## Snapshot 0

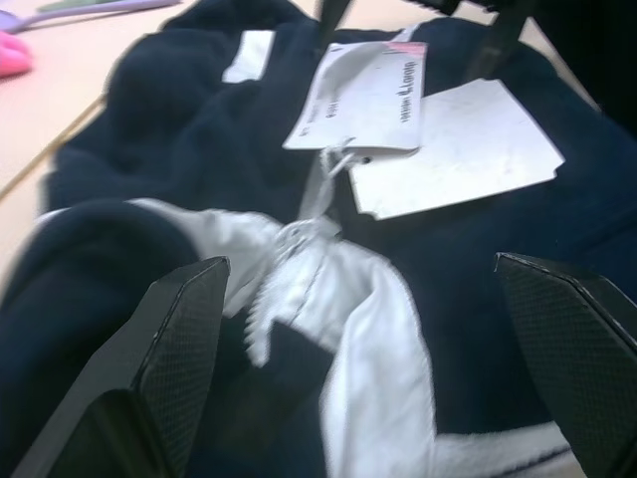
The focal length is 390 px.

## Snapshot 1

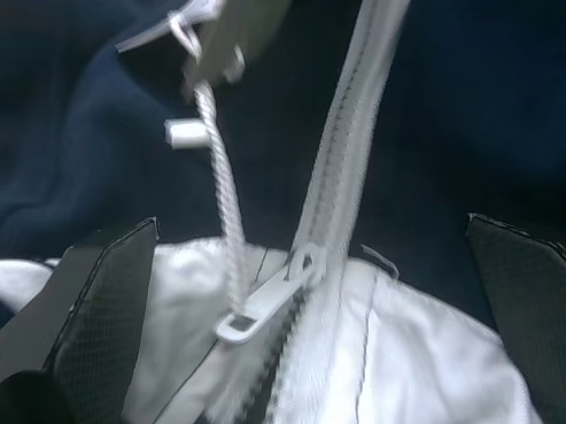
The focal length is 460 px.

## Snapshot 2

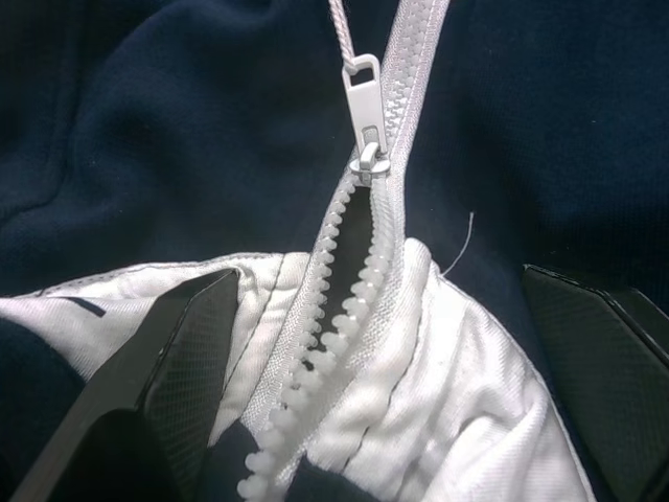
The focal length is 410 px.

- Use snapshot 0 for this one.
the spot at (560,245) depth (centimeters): 14
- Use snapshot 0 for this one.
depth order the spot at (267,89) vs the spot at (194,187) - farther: spot at (267,89)
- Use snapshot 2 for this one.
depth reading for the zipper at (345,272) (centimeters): 9
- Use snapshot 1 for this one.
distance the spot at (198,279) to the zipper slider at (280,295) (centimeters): 2
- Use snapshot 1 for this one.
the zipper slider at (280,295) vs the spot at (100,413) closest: spot at (100,413)
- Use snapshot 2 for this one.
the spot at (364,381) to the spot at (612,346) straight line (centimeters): 4
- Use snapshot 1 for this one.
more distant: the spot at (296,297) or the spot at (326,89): spot at (326,89)
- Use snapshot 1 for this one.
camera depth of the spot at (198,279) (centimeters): 9
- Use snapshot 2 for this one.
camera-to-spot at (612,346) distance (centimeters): 7
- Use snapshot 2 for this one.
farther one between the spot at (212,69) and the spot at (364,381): spot at (212,69)
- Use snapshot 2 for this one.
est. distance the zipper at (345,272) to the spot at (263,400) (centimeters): 3
